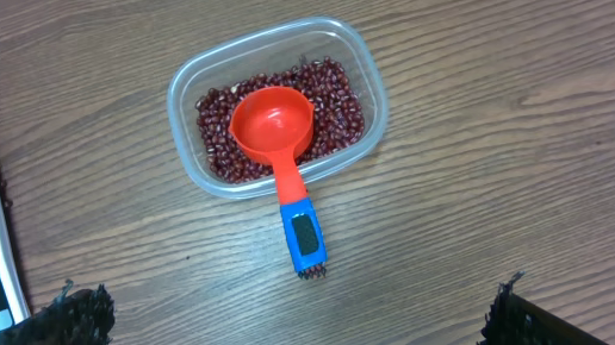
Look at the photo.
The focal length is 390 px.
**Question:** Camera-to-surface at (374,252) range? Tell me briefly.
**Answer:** 339 millimeters or so.

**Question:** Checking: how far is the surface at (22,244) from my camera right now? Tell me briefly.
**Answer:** 343 millimeters from the camera.

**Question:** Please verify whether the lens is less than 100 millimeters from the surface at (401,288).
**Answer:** nope

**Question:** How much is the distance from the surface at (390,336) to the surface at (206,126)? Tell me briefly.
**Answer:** About 234 millimeters apart.

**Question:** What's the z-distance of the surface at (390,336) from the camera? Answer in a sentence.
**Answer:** I'd estimate 327 millimeters.

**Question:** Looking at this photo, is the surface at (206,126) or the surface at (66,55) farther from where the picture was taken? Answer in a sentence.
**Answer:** It's the surface at (66,55).

